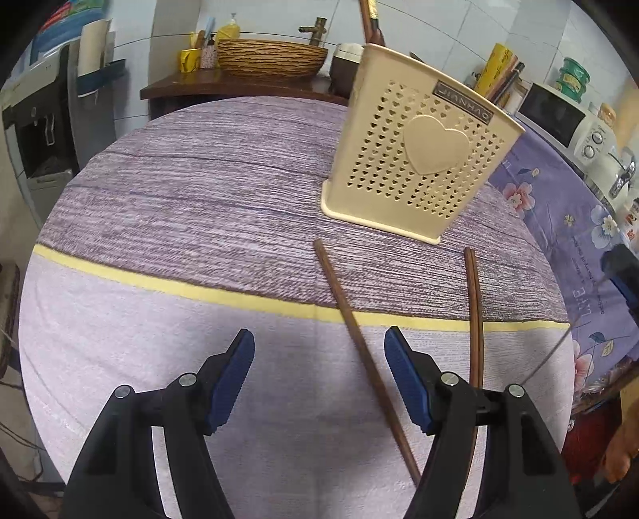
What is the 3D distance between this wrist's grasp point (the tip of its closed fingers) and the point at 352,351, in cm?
3.4

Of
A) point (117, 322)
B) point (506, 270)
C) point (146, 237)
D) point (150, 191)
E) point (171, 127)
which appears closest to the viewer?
point (117, 322)

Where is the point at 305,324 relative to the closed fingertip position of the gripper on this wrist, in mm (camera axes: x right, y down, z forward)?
(-9, 1, 23)

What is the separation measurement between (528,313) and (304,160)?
1.100 ft

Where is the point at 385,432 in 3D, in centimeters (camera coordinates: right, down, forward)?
(3.9, 9.9, 12.0)

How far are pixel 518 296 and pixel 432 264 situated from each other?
146 mm

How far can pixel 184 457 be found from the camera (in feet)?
0.134

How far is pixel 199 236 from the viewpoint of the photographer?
17.4cm

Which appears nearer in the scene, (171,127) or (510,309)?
(510,309)

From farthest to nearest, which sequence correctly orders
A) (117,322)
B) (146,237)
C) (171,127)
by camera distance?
(171,127) → (146,237) → (117,322)

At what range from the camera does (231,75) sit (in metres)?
0.571

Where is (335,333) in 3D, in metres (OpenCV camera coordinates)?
(0.010, 0.042, 0.154)

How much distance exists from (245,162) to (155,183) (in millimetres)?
103

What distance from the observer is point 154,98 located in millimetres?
525

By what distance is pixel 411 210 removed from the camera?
210 mm

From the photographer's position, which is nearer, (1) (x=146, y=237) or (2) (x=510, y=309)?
(1) (x=146, y=237)

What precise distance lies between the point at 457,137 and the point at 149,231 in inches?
9.95

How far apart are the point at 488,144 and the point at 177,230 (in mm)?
259

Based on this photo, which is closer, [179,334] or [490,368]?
[179,334]

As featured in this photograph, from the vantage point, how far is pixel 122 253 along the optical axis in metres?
0.145

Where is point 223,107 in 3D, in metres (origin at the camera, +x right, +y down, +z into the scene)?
(-0.177, -0.293, 0.352)

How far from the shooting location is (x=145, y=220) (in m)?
0.169

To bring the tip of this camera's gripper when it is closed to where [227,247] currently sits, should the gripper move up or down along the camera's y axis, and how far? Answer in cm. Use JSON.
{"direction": "up", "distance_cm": 5.0}

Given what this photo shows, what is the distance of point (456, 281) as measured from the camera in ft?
0.706

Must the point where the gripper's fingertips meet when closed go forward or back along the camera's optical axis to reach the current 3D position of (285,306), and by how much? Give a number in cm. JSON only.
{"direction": "forward", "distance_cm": 2.7}

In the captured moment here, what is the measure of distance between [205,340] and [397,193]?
7.31 inches

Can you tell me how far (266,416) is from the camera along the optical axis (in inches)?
4.45
